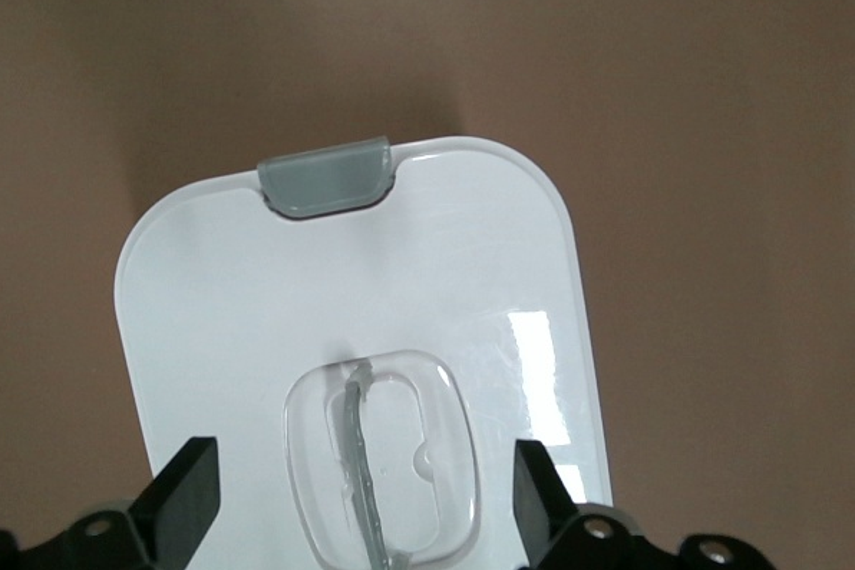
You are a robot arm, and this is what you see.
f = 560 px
the lid located at x=365, y=346 range from camera - 28.4 centimeters
in-hand camera vertical offset from the tool axis to the lid located at x=365, y=346 - 0.9 centimeters up
the lid located at x=365, y=346 lateral offset relative to the gripper - 0.8 centimeters to the left
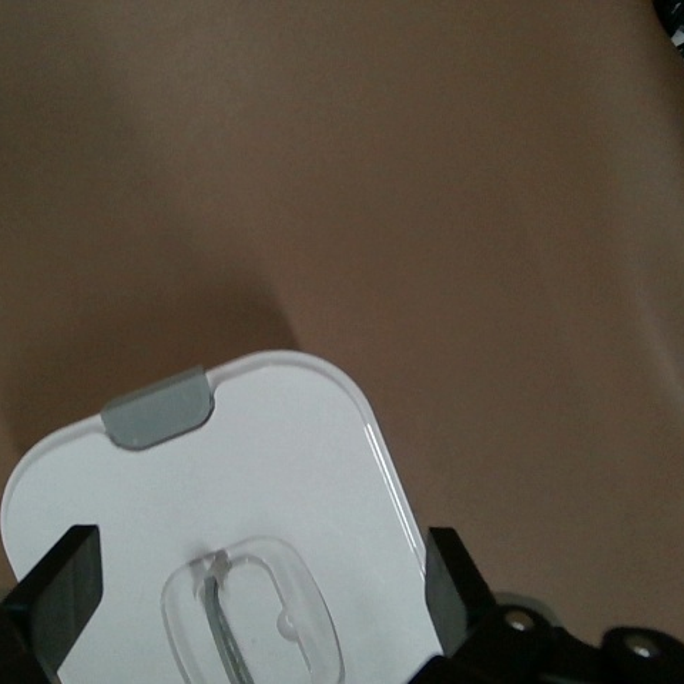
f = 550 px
the lid located at x=262, y=547 range from camera - 33.9 centimeters
the lid located at x=262, y=547 lateral offset relative to the gripper - 1.2 centimeters to the left
